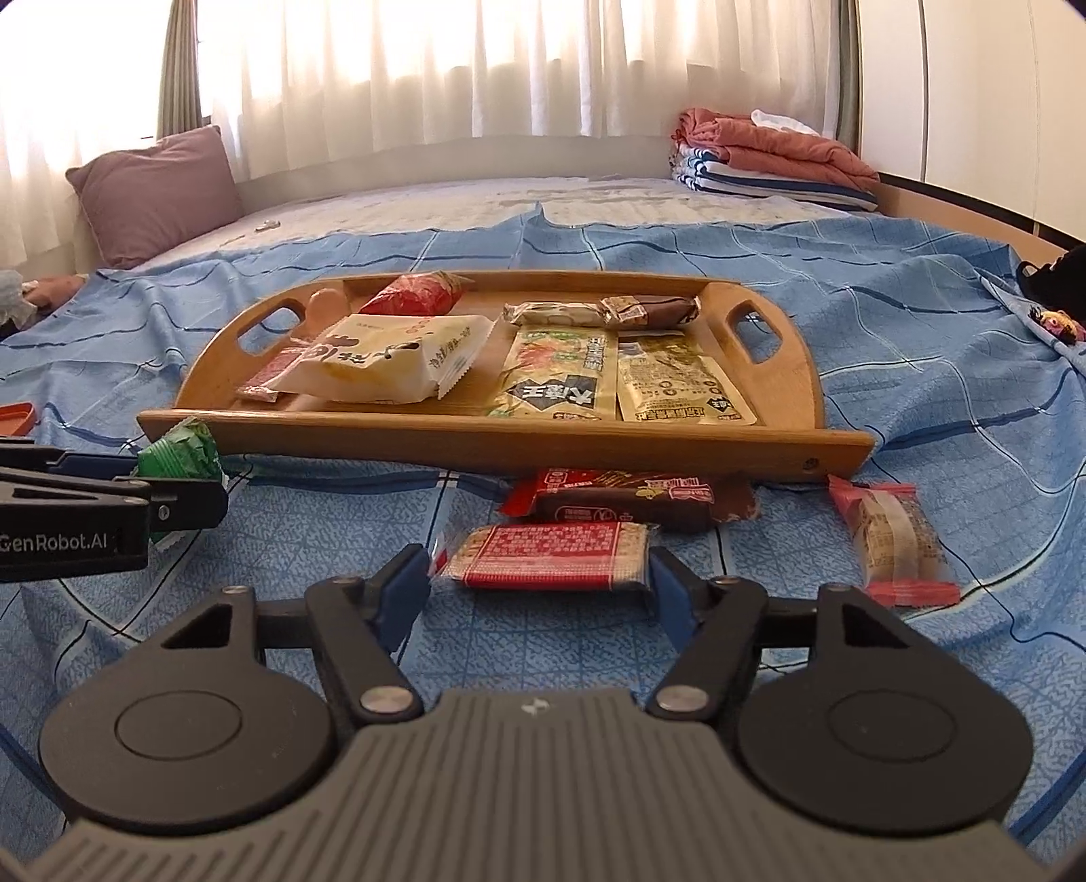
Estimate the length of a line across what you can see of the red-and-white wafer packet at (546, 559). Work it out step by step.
Physical span ≈ 2.1 cm
Opposite edges: (546, 523), (546, 590)
Span in pixels = 590 - 523 = 67 px
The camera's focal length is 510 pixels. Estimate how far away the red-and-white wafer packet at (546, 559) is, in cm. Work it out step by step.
Distance = focal length * physical span / span in pixels = 510 * 2.1 / 67 = 16.0 cm
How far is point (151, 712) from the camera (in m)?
0.042
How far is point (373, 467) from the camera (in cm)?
21.0
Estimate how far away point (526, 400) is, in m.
0.242
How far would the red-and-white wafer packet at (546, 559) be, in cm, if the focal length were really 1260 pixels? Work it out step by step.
Distance = focal length * physical span / span in pixels = 1260 * 2.1 / 67 = 39.5 cm
